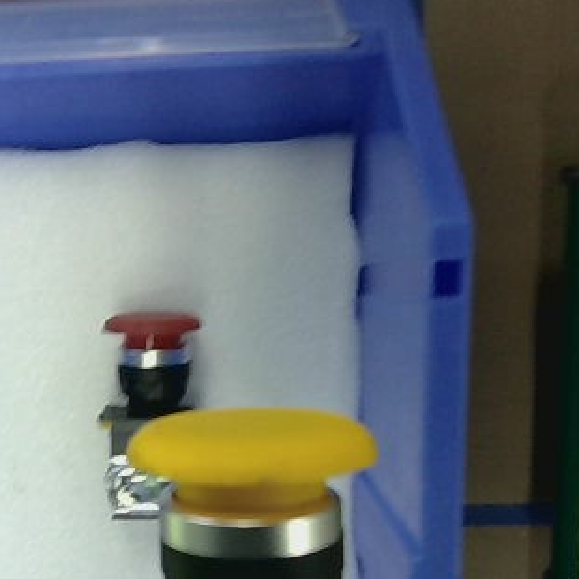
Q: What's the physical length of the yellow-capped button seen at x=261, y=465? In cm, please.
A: Best guess, 4.0 centimeters.
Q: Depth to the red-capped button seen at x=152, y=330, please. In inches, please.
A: Maybe 12.8 inches.
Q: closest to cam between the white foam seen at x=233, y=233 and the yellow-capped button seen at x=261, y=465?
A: The yellow-capped button, it seems.
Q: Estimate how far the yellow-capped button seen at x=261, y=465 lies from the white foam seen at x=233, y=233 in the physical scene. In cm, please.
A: Best guess: 23.0 centimeters.
